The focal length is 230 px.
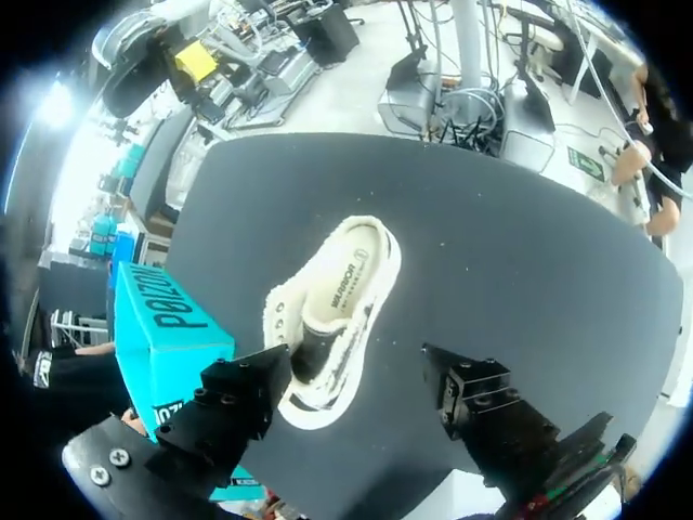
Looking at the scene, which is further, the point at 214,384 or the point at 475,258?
the point at 475,258

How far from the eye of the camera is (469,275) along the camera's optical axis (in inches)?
9.28

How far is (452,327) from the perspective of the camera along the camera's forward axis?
229mm

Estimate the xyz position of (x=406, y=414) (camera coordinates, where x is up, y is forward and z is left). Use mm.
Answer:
(-179, 219, -72)

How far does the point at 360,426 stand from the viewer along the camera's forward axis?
0.236 metres

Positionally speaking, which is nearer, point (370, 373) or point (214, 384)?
point (214, 384)

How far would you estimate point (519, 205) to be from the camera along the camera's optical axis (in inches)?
8.83

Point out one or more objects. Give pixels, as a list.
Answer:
- shoebox [164,326]
- shoe [330,314]

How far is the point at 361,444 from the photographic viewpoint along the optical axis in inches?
8.90

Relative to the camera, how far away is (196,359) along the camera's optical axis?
0.822 feet

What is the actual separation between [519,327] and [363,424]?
21.8 cm

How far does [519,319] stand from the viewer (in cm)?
19.6

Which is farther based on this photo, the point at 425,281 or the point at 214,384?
the point at 425,281

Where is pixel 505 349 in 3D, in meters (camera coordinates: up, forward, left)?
(-0.096, 0.194, -0.175)

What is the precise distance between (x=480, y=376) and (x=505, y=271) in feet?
0.673

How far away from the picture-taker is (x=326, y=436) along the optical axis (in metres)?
0.246

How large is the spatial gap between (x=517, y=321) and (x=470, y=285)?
72 mm

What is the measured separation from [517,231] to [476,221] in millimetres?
55
